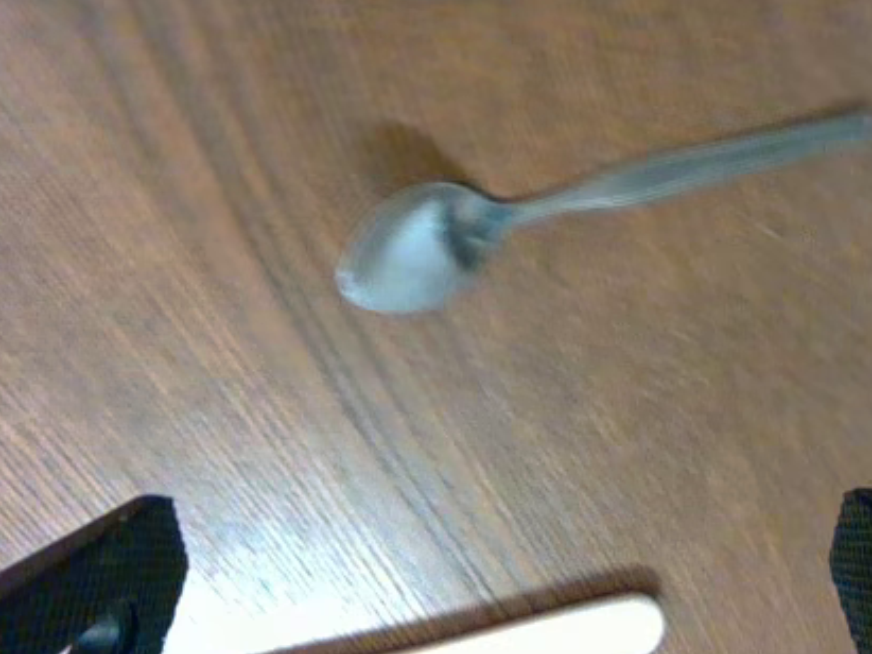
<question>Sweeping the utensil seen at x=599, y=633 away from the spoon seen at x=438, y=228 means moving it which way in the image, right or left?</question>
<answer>right</answer>
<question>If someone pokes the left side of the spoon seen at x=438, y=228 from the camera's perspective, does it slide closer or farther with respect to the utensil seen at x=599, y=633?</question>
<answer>closer</answer>
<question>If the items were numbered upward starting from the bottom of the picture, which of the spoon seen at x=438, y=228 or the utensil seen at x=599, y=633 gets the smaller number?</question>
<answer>the utensil</answer>
